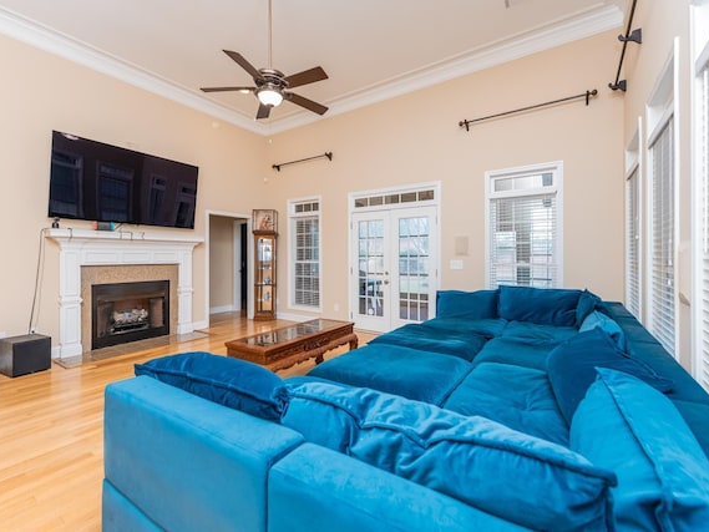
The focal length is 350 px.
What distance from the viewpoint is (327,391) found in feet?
3.37

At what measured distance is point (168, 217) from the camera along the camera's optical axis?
209 inches

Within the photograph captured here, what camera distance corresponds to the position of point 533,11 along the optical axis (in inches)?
152

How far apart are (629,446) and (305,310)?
19.9ft

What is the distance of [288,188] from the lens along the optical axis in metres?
6.70

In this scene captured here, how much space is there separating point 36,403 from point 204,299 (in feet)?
10.1

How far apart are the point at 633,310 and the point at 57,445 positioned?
492 cm

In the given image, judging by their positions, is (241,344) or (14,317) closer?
(241,344)

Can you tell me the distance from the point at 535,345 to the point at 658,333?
2.50 ft

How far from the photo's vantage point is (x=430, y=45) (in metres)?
4.46

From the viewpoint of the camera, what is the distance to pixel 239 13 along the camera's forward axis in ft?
12.5

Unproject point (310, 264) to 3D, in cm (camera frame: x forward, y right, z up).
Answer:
(657, -83, 2)

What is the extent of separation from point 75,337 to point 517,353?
16.5 feet

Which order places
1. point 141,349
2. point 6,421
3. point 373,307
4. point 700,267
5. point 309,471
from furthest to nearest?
1. point 373,307
2. point 141,349
3. point 6,421
4. point 700,267
5. point 309,471

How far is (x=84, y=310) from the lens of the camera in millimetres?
4478

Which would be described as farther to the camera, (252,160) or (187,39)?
(252,160)

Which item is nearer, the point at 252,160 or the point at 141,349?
the point at 141,349

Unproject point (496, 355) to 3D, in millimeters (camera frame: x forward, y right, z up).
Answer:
(2478, 1015, -641)

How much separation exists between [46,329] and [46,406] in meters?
1.75

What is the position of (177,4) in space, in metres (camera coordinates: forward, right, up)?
(3.70, -1.89, 2.79)

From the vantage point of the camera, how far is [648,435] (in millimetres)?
737

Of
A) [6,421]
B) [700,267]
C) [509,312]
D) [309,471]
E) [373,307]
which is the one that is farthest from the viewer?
[373,307]

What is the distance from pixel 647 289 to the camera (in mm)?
2676
